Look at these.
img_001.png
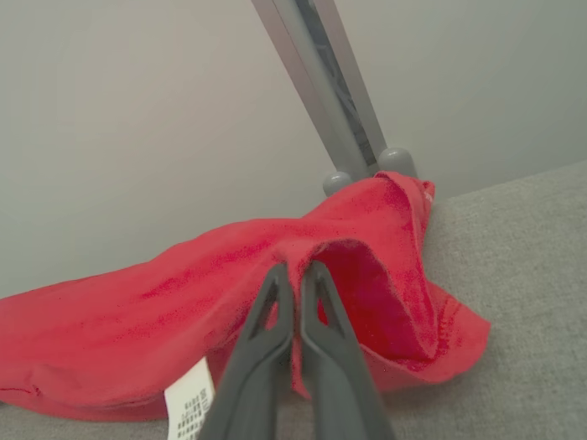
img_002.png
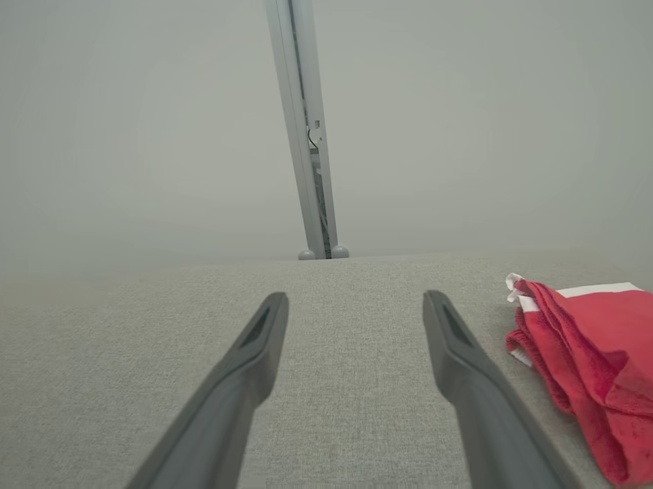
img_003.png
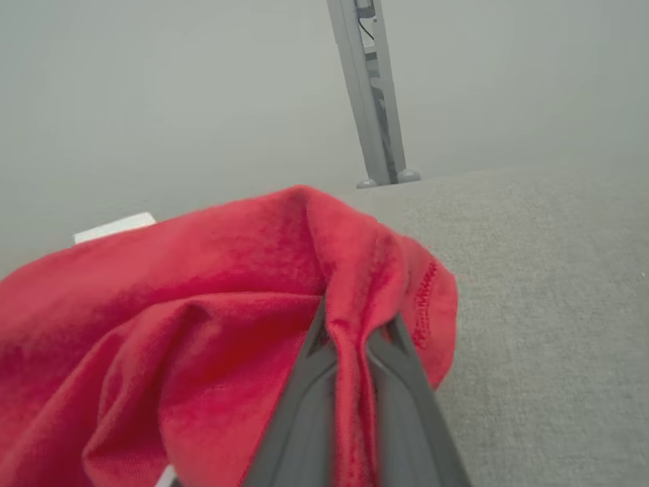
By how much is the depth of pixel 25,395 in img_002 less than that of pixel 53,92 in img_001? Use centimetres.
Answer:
22.6 cm
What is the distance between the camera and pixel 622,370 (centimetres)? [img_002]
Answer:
roughly 15.8 cm
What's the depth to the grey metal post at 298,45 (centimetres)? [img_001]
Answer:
roughly 42.1 cm
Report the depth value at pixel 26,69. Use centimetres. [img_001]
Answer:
roughly 48.2 cm
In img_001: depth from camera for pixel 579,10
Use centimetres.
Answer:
roughly 36.5 cm
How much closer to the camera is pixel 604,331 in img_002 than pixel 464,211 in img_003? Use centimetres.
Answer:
10.6 cm
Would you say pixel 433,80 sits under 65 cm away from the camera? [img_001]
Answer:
yep
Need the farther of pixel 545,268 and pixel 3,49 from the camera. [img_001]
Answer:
pixel 3,49
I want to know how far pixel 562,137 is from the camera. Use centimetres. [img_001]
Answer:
roughly 44.5 cm
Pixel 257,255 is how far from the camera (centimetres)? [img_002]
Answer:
roughly 78.2 cm
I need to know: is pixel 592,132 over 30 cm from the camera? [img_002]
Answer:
yep
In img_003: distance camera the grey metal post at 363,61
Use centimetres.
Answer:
roughly 59.1 cm
